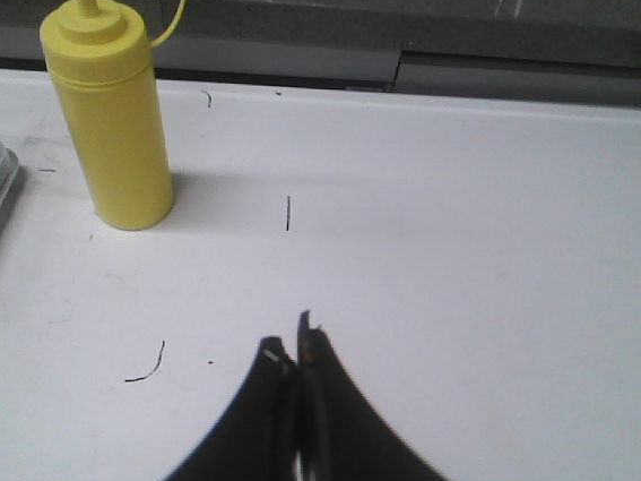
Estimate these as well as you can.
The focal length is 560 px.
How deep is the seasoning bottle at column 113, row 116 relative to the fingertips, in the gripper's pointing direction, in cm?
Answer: 24.8 centimetres
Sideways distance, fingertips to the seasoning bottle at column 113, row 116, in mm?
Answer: 111 millimetres to the left
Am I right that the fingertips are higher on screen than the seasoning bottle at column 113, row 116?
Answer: no
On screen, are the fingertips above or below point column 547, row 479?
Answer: above
